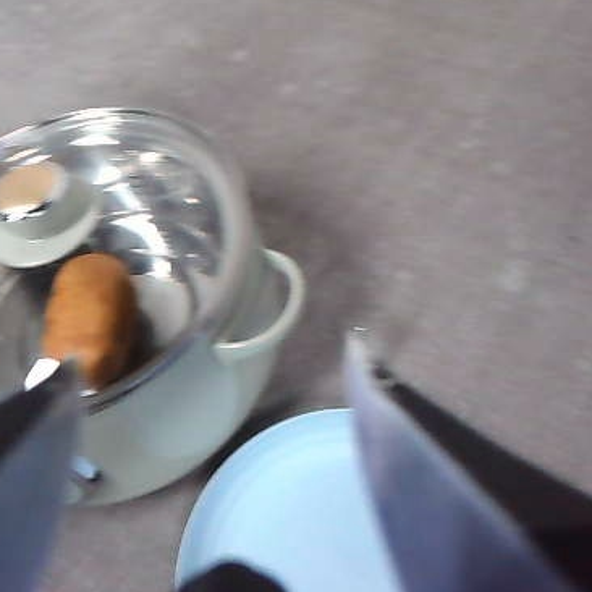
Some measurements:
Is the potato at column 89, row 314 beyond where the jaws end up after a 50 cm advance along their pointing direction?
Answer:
Nope
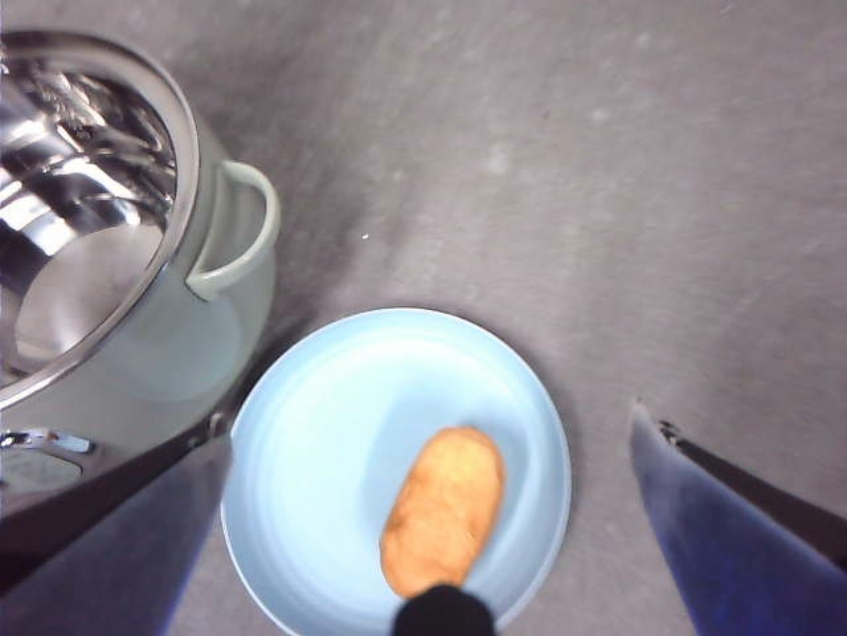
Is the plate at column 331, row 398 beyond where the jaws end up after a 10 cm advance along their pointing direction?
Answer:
Yep
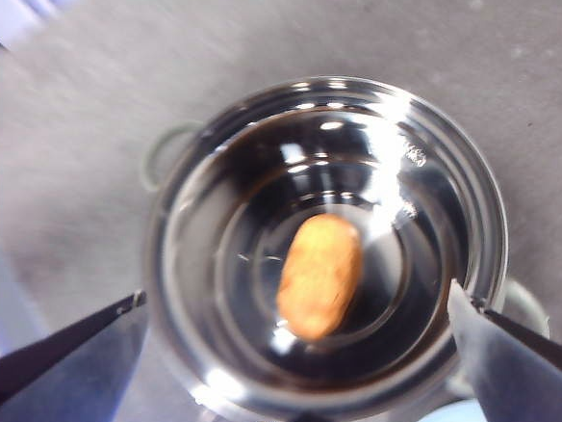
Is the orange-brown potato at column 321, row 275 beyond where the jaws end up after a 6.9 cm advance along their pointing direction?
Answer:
Yep
